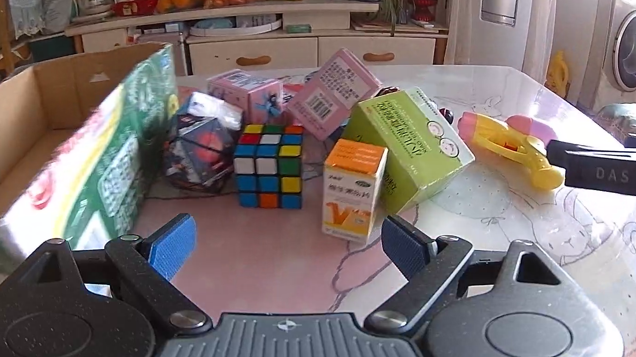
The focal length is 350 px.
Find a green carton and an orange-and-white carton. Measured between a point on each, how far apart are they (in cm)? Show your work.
Green carton: pixel (410, 150), depth ≈ 22.8 cm
Orange-and-white carton: pixel (352, 197), depth ≈ 21.2 cm
Offset across the image ≈ 5.2 cm
Depth offset = 22.8 - 21.2 = 1.6 cm
Straight-line distance = √(offset across the image² + depth offset²) = √(5.2² + 1.6²) = 5.4 cm
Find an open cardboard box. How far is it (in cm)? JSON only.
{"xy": [33, 139], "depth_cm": 35.1}
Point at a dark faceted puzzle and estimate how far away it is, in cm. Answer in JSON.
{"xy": [200, 150], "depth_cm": 24.8}
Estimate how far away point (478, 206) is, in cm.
24.9
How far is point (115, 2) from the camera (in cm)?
130.5
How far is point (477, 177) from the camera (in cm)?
28.3
